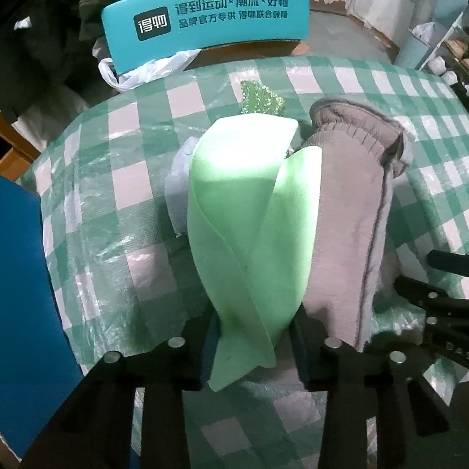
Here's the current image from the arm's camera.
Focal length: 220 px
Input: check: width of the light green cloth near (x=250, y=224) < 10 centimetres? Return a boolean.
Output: true
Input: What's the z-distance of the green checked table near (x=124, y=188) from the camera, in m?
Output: Approximately 0.144 metres.
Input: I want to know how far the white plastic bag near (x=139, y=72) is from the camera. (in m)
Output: Its depth is about 0.232 metres.
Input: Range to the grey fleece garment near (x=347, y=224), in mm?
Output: 124 millimetres, roughly.
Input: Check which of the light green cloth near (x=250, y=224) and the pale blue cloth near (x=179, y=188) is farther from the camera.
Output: My answer is the pale blue cloth.
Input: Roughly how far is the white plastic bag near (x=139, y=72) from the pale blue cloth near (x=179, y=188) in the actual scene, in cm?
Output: I get 29.1 centimetres.
